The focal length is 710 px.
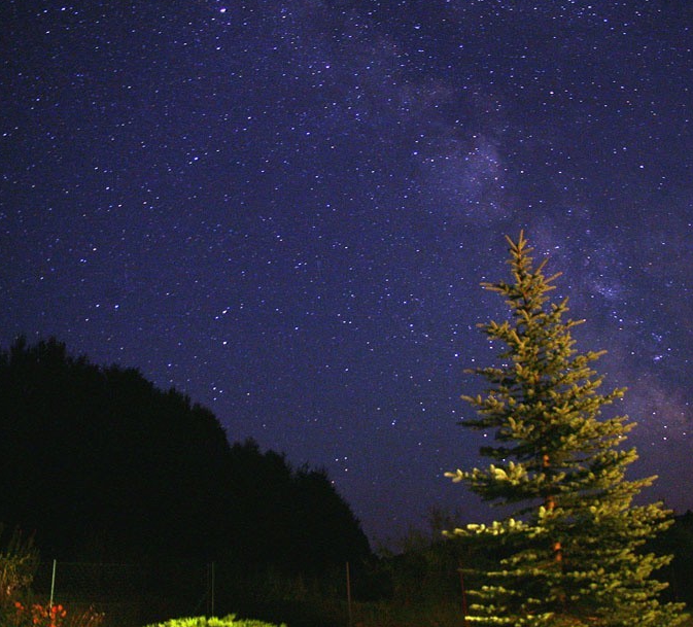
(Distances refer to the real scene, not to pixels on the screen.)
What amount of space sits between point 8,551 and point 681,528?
64.7 ft

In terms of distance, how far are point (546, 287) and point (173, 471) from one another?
78.2ft

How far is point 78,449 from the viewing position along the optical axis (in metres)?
29.9

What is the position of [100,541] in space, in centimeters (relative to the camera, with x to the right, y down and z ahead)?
(-896, 830, 2610)

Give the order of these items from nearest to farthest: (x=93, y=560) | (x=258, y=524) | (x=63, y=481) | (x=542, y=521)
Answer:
(x=542, y=521), (x=93, y=560), (x=63, y=481), (x=258, y=524)

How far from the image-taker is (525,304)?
1274 centimetres

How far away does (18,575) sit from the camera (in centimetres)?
1598

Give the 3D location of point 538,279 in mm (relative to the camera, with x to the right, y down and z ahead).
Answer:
(3458, -610, 12785)

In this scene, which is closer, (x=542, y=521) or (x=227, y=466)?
(x=542, y=521)

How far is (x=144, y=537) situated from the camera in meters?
29.7

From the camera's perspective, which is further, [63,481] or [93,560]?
[63,481]

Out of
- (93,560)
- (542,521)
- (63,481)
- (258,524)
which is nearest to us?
(542,521)

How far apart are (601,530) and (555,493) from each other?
0.89 metres

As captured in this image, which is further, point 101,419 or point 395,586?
point 101,419

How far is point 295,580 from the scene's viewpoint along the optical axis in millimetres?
27376

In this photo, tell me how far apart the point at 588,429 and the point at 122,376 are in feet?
87.3

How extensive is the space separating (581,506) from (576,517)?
0.21 m

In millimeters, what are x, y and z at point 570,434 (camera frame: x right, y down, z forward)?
(3643, 1974, 11502)

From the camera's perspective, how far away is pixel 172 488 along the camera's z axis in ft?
104

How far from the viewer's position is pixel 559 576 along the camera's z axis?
35.6ft

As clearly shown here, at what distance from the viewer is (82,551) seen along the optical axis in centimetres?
2550

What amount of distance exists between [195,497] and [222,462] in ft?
10.3

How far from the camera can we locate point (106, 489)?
2970 centimetres
